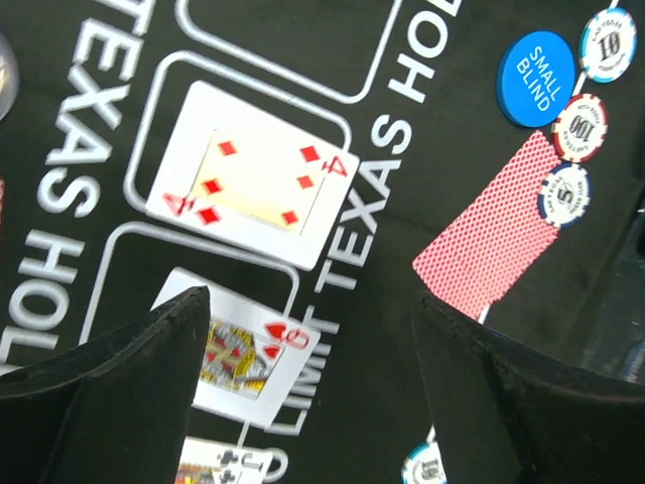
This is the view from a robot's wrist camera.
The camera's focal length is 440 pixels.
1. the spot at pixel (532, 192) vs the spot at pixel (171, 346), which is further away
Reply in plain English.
The farther one is the spot at pixel (532, 192).
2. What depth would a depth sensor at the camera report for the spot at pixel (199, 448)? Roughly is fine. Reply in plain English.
The spot at pixel (199, 448) sits about 9 in away.
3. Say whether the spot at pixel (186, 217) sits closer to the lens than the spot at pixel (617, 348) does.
Yes.
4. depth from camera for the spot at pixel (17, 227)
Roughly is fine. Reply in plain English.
Close to 7 in.
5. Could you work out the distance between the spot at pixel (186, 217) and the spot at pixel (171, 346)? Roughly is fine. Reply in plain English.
4 in
